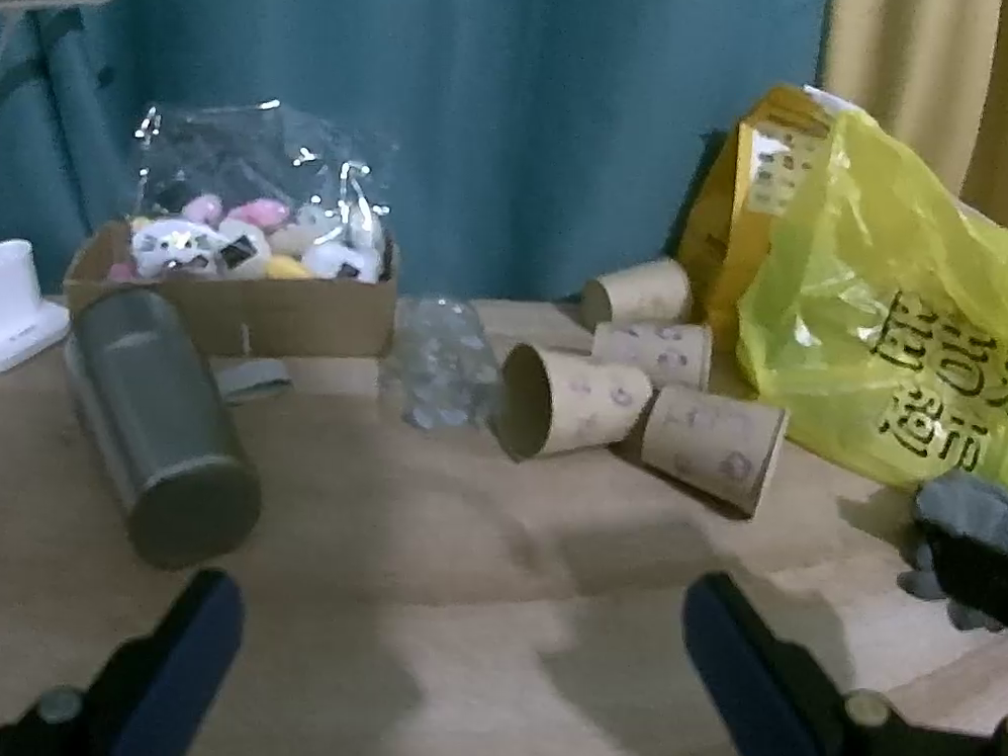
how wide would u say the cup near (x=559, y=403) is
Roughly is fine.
0.06 m
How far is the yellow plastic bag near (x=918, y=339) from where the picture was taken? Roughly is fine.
0.38 m
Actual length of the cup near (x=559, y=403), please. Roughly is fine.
0.09 m
